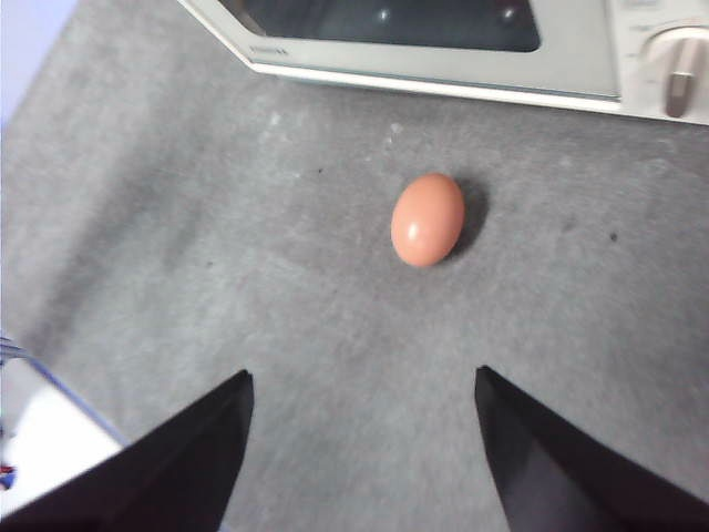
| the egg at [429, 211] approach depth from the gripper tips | 0.180 m |
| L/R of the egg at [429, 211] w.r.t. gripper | Right |
